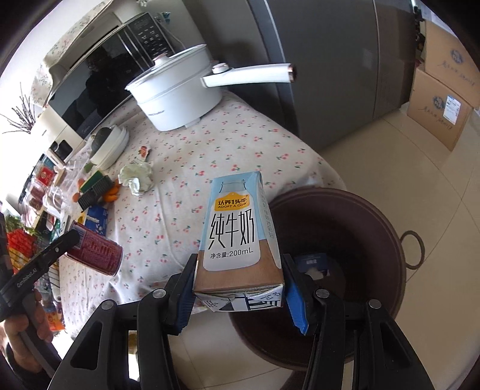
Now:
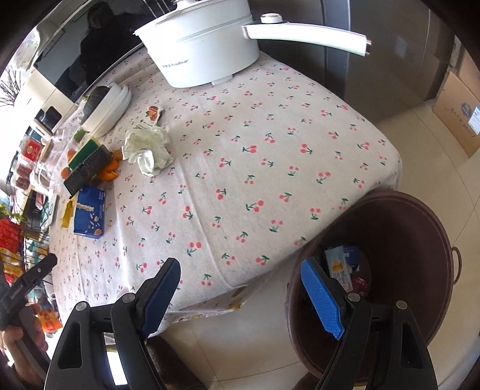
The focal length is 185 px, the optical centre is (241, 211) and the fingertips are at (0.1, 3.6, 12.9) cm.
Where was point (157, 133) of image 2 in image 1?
[142, 166]
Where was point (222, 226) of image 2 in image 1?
[176, 224]
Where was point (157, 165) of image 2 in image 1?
[142, 188]
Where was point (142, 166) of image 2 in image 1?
[132, 189]
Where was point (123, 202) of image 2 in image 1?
[120, 215]
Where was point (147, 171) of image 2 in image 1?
[135, 192]
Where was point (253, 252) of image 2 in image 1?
[192, 238]
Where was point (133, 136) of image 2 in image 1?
[126, 168]
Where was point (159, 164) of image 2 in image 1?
[144, 188]
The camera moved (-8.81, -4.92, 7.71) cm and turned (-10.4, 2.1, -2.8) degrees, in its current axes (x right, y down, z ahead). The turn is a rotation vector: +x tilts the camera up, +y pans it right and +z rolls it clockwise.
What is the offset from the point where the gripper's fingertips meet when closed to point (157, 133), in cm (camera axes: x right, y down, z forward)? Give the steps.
Match in image 1: (142, 166)
Lens distortion: too large to triangulate
Depth ~ 21.6 cm
Right of the camera ~ -11.4 cm
Down from the camera ~ -10.6 cm
Offset = (right, down, depth) - fingertips = (-11.4, -10.6, 21.6) - (0.1, 3.6, 12.9) = (-11.5, -14.2, 8.7) cm
Between the fingers? no
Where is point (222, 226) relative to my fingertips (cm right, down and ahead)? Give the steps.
Match in image 1: (176, 224)
Lens distortion: too large to triangulate
Depth ~ 18.5 cm
Right of the camera = (x - centre x) * depth / focal length = (222 - 241) * 18.5 / 185 = -1.9 cm
Down from the camera = (y - centre y) * depth / focal length = (226 - 211) * 18.5 / 185 = 1.5 cm
Offset = (right, down, depth) - fingertips = (-1.9, 1.5, 18.5) - (0.1, 3.6, 12.9) = (-2.0, -2.1, 5.6) cm
Between the fingers? no
